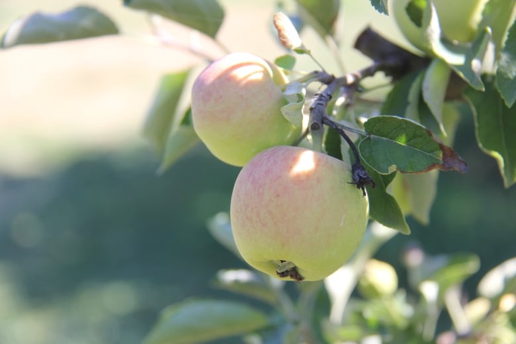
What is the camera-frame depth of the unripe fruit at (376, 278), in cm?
154.2
